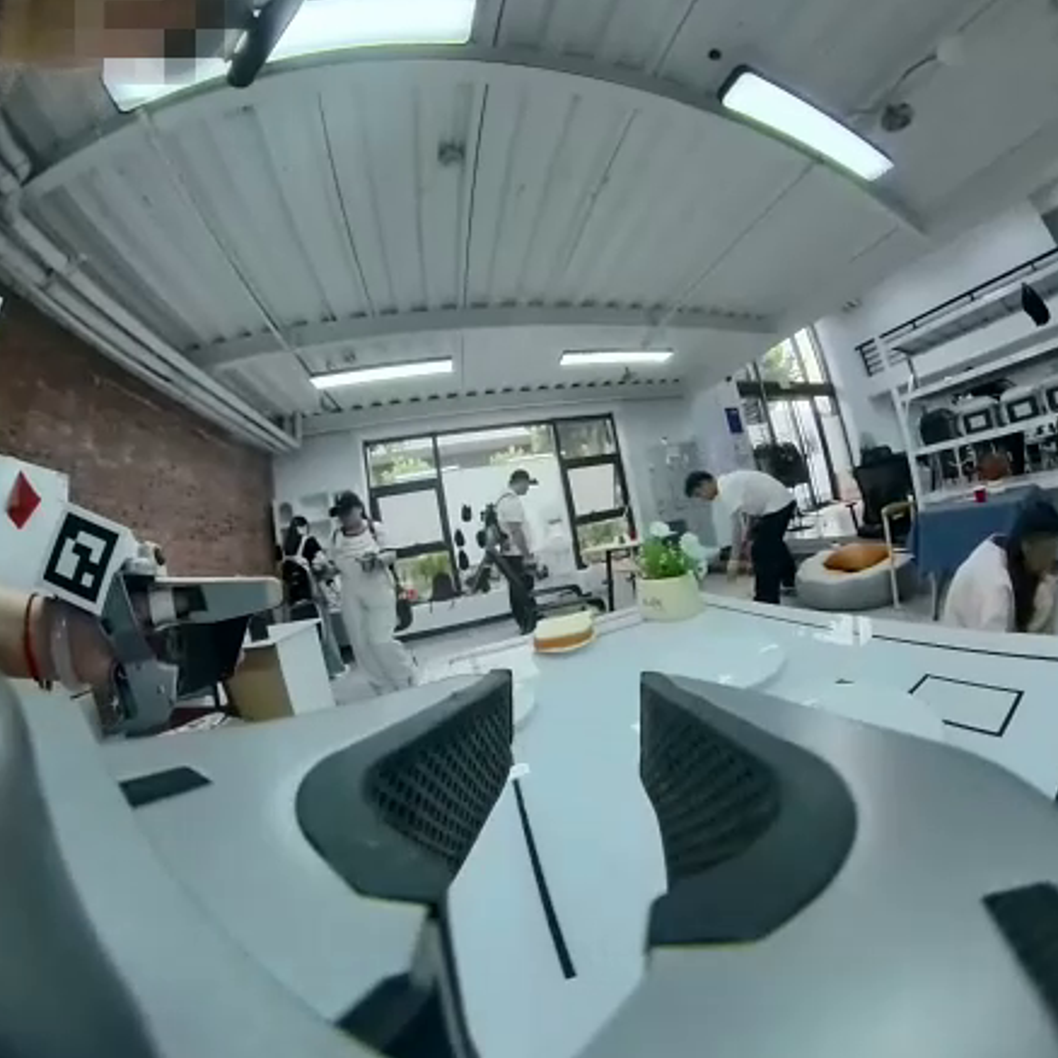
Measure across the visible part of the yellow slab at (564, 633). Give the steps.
Actual size ≈ 9.9 cm
Endpoints: (535, 641), (594, 627)
Size in the image = √((594 − 535)² + (641 − 627)²) = 61 px
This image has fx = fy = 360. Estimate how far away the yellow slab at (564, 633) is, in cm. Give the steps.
Depth = focal length × actual size ÷ size in the image = 360 × 9.9 ÷ 61 = 58.4 cm
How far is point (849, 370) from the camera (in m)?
5.603
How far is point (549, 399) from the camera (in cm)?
469.0
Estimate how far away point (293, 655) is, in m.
1.420
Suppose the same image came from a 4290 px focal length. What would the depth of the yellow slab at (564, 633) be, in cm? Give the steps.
Depth = focal length × actual size ÷ size in the image = 4290 × 9.9 ÷ 61 = 696.2 cm
